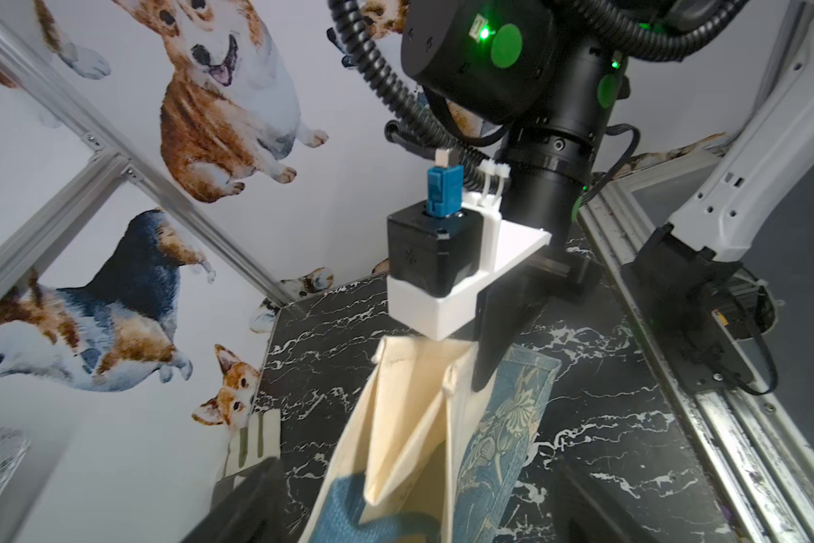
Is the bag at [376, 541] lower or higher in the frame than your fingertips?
Lower

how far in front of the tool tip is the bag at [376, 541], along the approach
0.016 m

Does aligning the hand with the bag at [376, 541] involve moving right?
No

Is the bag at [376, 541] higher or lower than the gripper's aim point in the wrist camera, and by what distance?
0.063 m down

